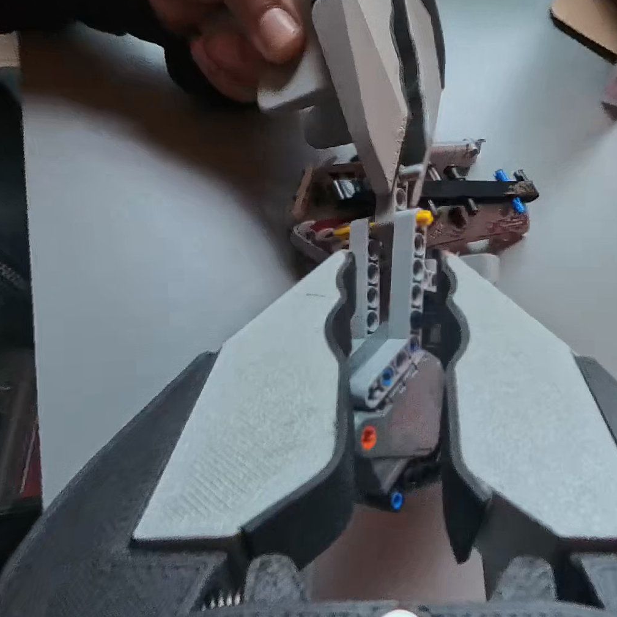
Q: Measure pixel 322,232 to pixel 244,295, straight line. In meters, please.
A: 0.046
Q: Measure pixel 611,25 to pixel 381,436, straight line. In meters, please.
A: 0.366
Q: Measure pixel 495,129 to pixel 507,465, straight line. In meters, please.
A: 0.262
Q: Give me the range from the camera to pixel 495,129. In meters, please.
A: 0.279
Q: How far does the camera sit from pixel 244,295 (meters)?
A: 0.229
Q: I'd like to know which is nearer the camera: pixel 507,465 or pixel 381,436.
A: pixel 507,465
